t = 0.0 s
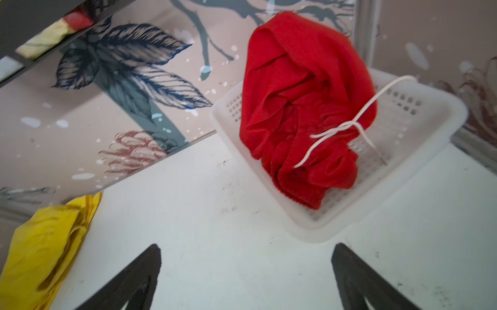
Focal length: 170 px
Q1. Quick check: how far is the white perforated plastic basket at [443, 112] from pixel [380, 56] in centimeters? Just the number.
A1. 31.7

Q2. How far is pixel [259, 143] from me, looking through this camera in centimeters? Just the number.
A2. 35.9

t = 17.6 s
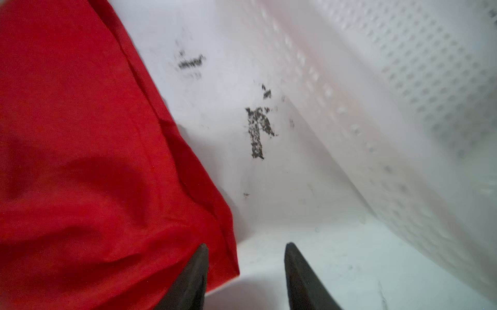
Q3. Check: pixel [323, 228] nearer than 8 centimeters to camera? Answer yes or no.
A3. no

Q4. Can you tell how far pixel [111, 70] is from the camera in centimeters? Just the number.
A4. 16.1

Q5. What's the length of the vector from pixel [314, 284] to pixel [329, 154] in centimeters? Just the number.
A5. 11.0

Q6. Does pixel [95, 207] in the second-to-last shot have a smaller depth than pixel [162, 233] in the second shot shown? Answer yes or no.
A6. no

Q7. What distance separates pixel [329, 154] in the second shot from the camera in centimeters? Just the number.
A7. 15.5

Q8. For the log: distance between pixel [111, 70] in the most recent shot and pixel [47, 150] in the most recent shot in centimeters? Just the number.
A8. 8.1

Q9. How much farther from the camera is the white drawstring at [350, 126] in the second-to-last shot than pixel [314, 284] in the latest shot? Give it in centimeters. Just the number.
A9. 22.2

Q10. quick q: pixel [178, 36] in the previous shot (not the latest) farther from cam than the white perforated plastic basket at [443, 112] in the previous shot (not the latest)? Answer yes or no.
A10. yes

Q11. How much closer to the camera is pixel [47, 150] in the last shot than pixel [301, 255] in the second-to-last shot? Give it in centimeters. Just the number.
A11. 13.7

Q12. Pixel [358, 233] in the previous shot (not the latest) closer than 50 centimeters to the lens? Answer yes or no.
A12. yes

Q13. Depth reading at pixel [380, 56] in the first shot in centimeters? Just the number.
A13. 44.9

